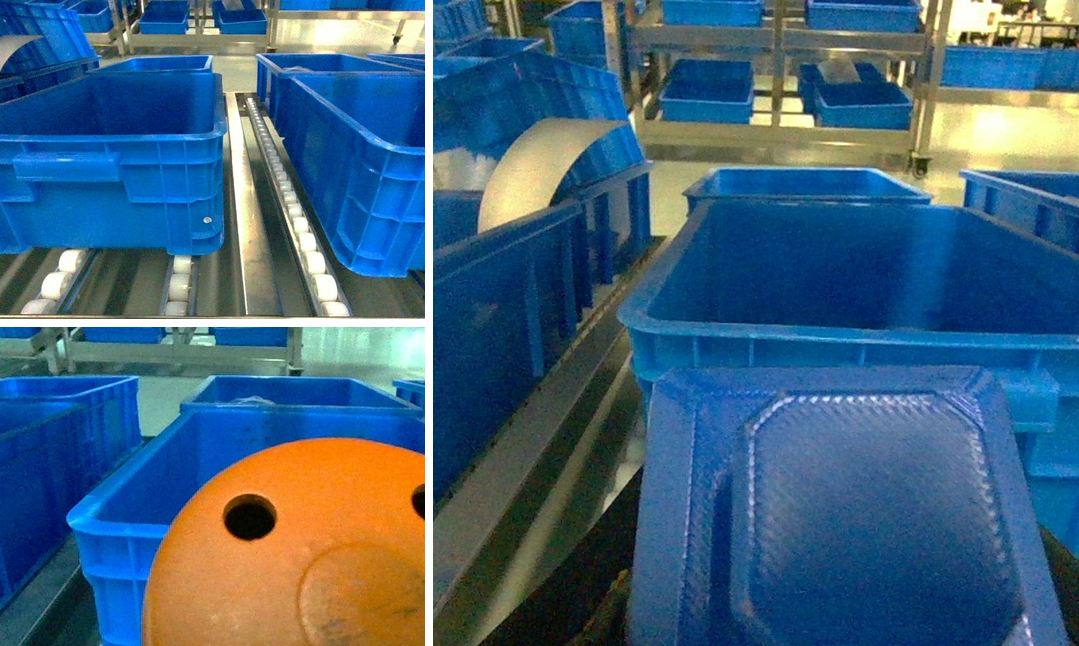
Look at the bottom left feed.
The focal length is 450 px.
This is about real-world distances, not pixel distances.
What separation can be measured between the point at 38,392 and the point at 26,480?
66.7 centimetres

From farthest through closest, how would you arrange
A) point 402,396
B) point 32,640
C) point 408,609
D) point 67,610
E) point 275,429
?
point 402,396
point 275,429
point 67,610
point 32,640
point 408,609

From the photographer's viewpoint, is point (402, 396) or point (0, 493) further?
point (402, 396)

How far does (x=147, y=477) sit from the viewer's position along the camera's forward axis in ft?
1.27

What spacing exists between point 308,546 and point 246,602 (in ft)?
0.05

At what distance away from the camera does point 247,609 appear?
68 millimetres

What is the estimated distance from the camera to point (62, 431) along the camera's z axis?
23.87 inches

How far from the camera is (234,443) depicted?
0.65 m

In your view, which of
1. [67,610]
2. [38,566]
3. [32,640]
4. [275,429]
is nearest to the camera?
[32,640]

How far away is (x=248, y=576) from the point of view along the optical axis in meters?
0.07

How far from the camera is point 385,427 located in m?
0.63

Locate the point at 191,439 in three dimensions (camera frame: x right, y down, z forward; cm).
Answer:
(-2.7, -6.2, 61.2)

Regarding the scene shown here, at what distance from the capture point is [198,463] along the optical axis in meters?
0.65

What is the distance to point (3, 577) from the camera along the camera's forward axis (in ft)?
1.49

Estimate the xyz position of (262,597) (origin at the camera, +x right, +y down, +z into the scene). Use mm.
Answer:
(8, 17, 69)

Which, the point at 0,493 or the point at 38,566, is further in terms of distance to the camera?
the point at 38,566

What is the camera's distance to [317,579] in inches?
2.75

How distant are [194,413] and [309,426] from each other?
0.16 meters

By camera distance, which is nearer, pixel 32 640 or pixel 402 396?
pixel 32 640

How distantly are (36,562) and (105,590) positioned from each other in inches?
11.87

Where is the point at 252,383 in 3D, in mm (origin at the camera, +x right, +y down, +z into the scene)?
(94, -239, 1067)

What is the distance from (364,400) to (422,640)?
936 mm
